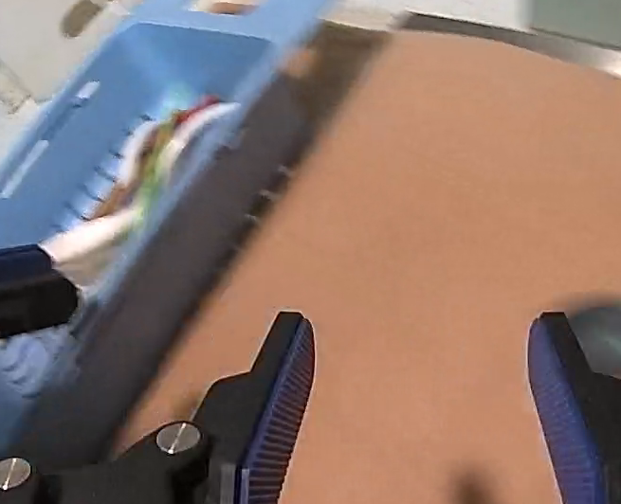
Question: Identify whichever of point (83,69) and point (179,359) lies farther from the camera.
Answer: point (83,69)

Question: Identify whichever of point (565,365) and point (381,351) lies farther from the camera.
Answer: point (381,351)

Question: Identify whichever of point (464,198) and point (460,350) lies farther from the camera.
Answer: point (464,198)

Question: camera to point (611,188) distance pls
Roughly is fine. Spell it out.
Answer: twenty-three centimetres

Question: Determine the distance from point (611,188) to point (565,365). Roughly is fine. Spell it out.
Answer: seventeen centimetres

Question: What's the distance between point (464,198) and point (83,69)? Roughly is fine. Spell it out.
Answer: twenty-eight centimetres

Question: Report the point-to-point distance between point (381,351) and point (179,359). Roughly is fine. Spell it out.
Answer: eleven centimetres

